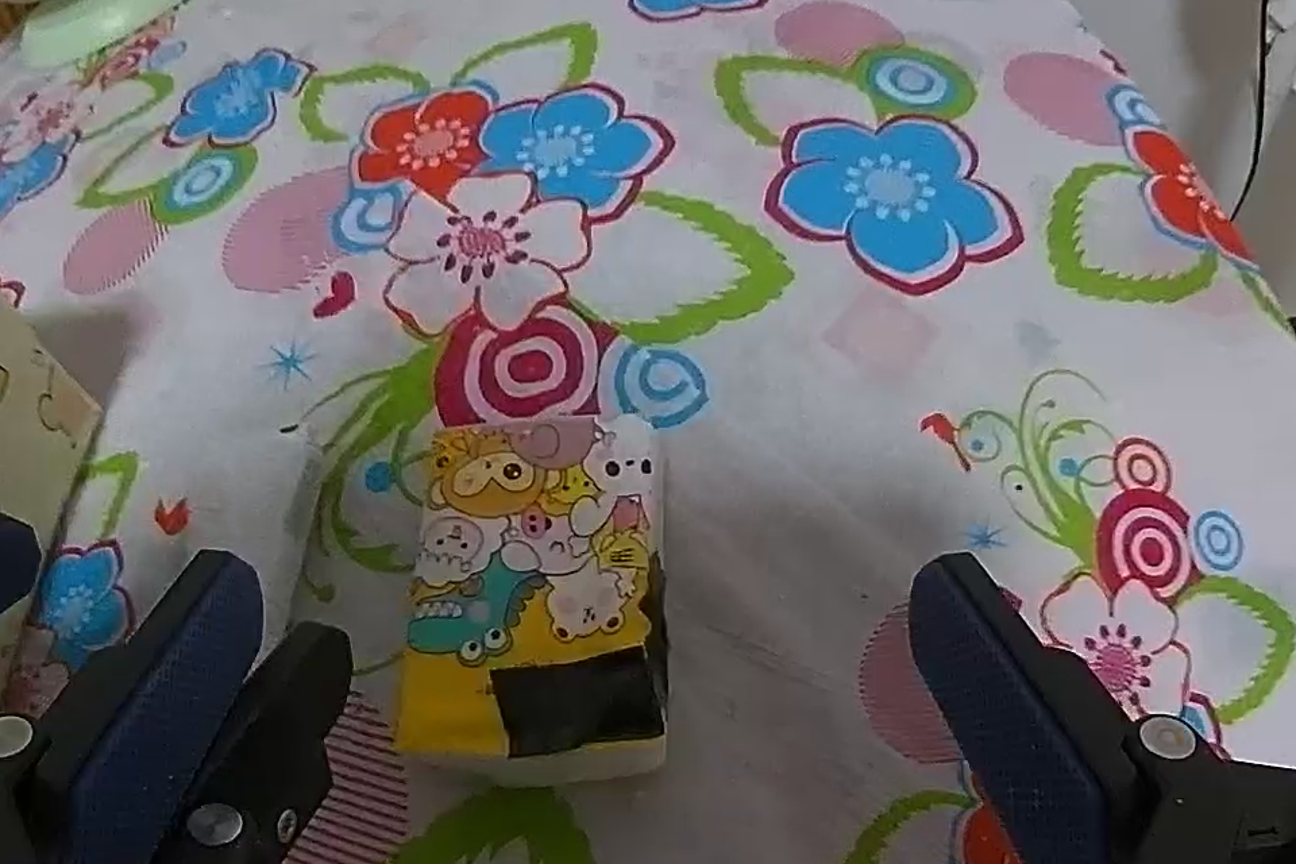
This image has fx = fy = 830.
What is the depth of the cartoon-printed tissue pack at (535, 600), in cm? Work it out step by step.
Actual size: about 4.9 cm
Edges: (412, 600), (662, 600)
Size in the image = 662 - 412 = 250 px
Distance from the camera = focal length * actual size / size in the image = 830 * 4.9 / 250 = 16.3 cm
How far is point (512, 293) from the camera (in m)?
0.240
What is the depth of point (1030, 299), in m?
0.210
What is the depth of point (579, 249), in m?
0.249
